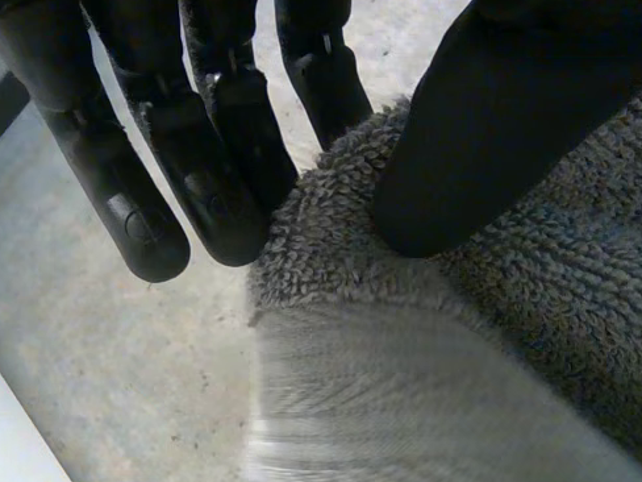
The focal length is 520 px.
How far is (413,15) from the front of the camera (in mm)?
829

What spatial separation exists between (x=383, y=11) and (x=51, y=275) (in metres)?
0.729

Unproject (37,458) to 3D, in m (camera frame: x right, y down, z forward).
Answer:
(-0.398, 0.306, 0.682)

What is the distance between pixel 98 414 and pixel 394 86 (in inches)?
25.51

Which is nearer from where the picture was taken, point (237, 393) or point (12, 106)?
point (237, 393)

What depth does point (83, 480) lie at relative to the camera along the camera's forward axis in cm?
68.0

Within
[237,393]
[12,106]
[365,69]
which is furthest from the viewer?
[12,106]

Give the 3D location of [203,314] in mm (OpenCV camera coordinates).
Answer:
(-169, 105, 730)

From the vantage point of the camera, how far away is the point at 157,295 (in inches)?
30.71

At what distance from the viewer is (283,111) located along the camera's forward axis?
33.29 inches

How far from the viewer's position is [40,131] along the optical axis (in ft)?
3.727

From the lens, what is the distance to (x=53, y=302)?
2.846 ft

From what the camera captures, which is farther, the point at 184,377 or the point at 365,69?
the point at 365,69

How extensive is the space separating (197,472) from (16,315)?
50.5cm

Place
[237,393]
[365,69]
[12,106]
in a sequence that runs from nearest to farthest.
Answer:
[237,393], [365,69], [12,106]

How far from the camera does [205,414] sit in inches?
25.73

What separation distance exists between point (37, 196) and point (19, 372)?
38.0 centimetres

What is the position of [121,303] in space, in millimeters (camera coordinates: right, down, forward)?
(-318, 100, 803)

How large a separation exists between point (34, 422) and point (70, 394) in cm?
7.4

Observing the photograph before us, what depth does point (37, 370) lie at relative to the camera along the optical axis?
2.655 feet

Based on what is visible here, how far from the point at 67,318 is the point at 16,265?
0.712 feet

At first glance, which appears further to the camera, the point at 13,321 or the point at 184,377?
the point at 13,321

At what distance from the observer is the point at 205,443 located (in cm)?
63.5
